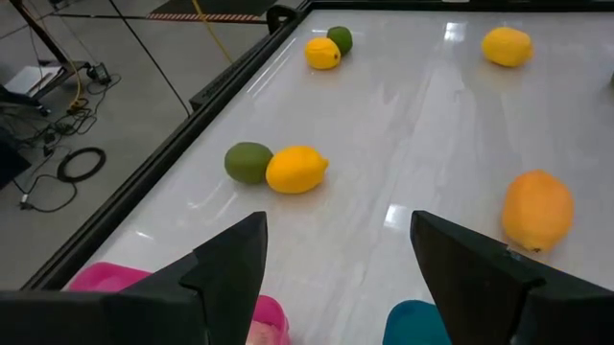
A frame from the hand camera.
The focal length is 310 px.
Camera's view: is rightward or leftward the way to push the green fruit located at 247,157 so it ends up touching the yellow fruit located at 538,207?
Rightward.
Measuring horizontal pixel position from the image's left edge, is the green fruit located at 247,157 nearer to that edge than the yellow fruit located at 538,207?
Yes.
